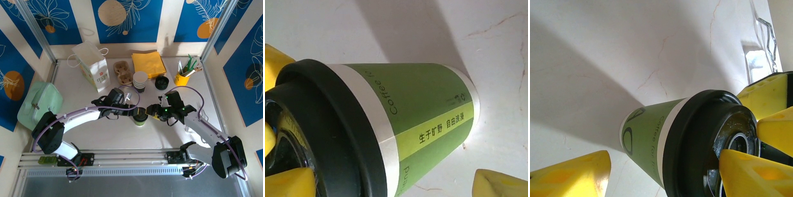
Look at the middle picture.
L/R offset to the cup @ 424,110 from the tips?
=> 1.5cm to the right
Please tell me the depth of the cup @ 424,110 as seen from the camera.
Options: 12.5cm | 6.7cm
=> 12.5cm
